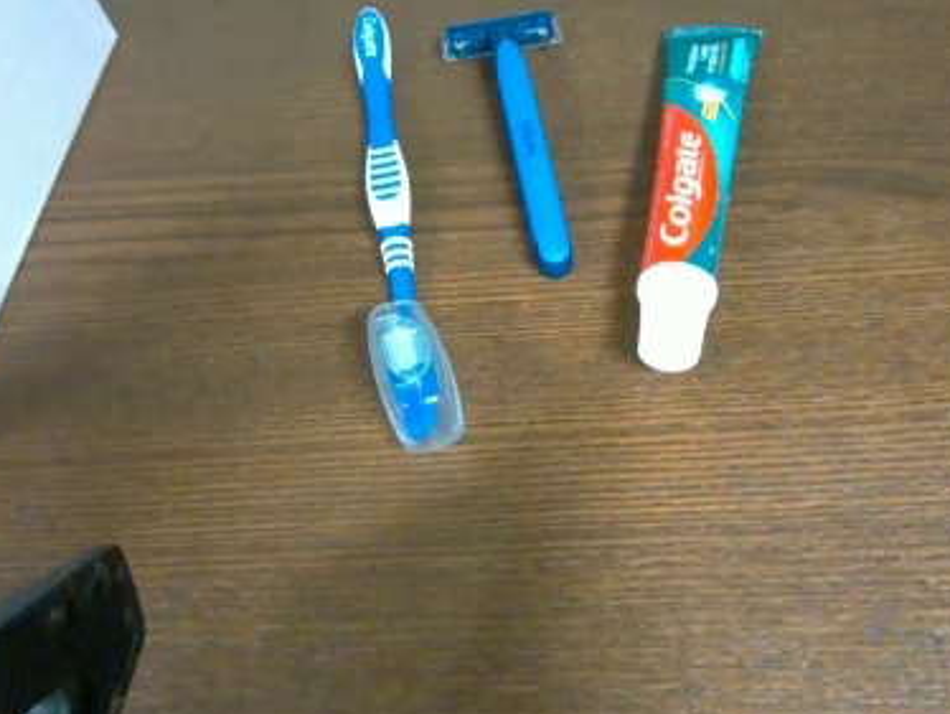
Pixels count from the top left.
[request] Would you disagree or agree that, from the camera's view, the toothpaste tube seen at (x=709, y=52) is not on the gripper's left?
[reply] agree
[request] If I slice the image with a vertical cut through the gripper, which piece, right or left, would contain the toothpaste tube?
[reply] right
